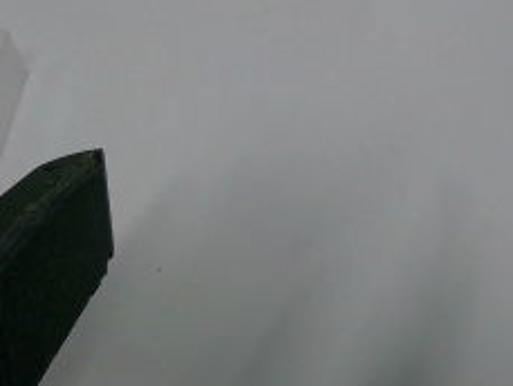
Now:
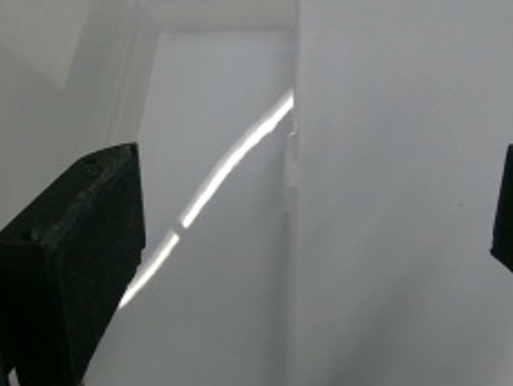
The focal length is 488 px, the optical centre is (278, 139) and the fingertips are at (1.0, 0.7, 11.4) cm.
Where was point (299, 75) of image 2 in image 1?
[12, 126]
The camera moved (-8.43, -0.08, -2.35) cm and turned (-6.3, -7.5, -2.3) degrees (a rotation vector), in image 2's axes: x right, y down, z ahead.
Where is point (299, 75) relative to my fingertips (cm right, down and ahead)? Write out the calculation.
Same point in image 1: (12, 126)
Lens distortion: small
Corrected for the turn = (12, 126) rotated by (6.3, 7.5, 2.3) degrees = (89, 65)
Parallax in x = 89 − 299 = -210 px
Pixels from centre = 89 − 278 = -189 px
Depth = (focal length × move right − pixels from centre × move ahead) / parallax = (488 × (-8.43) − (-189) × (-2.35)) / (-210) = (-4113.84 − 444.15) / (-210) = -4557.99 / (-210) = 21.7 cm
Right of the camera = (x − centre x) × depth / focal length = (299 − 278) × 21.7 / 488 = 0.9 cm
Down from the camera = (y − centre y) × depth / focal length = (75 − 139) × 21.7 / 488 = -2.8 cm
From the fingertips = (right, down, depth) − fingertips = (0.9, -2.8, 21.7) − (1.0, 0.7, 11.4) = (-0.1, -3.5, 10.3) cm
Would the fingertips close on that exact spot? no
